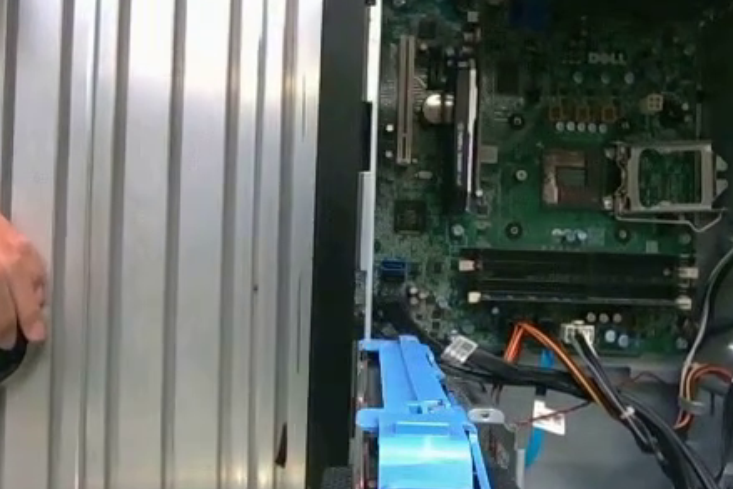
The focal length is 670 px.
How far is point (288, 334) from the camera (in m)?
0.47
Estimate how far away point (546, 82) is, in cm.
45.3
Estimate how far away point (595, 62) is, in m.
0.45
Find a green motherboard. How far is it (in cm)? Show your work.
Position in the image: (576, 94)
Opposite edges: (532, 321), (544, 32)
Size in pixels = sqrt((544 - 532)**2 + (321 - 32)**2) = 289 px
Actual size ~ 19.7 cm
Distance from the camera = focal length * actual size / size in pixels = 670 * 19.7 / 289 = 45.7 cm
